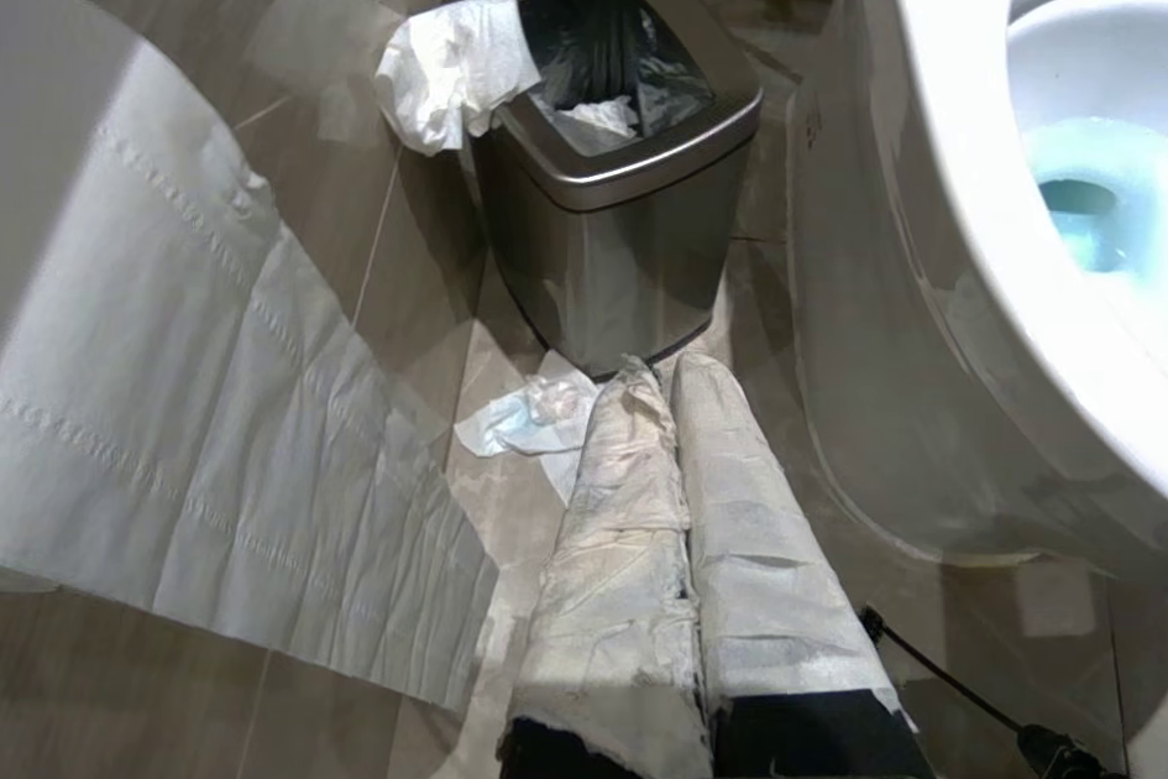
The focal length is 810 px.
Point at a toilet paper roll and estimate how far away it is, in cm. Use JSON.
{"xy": [103, 422], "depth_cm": 14.8}
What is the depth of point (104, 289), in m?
0.15
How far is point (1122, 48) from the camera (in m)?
0.53
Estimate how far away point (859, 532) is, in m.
0.74
